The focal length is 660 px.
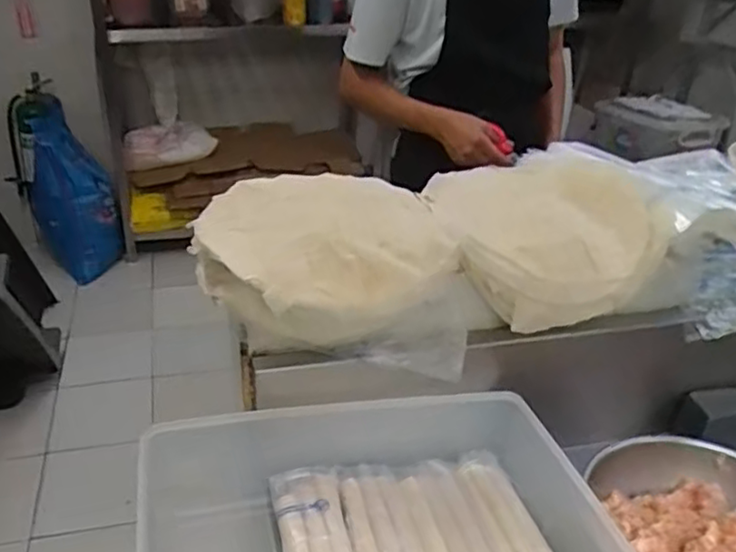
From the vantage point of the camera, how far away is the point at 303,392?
64.2 centimetres

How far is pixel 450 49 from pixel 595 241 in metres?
0.808

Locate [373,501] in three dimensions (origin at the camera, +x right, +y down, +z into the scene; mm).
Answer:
(4, 225, 659)

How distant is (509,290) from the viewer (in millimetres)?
662

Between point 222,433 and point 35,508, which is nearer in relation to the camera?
point 222,433

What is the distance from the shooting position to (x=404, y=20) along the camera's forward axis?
1.364 meters

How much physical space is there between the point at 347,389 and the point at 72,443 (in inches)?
67.22

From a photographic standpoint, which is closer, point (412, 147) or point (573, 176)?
point (573, 176)

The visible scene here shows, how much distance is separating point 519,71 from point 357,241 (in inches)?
40.51

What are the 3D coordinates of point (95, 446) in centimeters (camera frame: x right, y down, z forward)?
(-85.9, 53.7, 201.2)

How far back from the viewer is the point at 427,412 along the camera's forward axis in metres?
0.686

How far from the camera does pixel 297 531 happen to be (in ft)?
2.036

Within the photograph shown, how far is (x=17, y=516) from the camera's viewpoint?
1763mm

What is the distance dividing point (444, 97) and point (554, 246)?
890mm

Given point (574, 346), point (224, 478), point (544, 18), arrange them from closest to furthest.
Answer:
1. point (224, 478)
2. point (574, 346)
3. point (544, 18)

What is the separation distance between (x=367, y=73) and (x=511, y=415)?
38.71 inches

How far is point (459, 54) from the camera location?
4.602 feet

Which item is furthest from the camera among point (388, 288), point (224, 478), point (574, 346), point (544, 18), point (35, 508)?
point (35, 508)

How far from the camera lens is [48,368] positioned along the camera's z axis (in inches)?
86.71

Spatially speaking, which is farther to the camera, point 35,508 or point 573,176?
point 35,508

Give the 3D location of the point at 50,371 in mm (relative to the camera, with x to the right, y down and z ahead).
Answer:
(-1103, 333, 2209)

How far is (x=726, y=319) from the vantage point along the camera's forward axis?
705 millimetres
